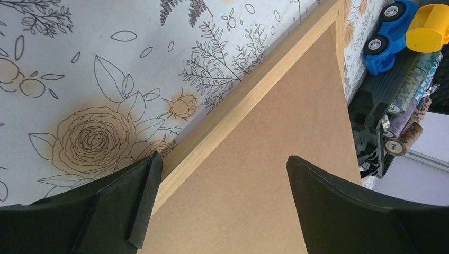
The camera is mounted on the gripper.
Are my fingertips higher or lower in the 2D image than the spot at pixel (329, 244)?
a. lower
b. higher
b
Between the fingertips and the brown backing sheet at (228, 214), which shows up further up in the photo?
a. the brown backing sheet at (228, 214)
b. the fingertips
b
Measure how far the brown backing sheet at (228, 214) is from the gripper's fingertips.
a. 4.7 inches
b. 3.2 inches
b
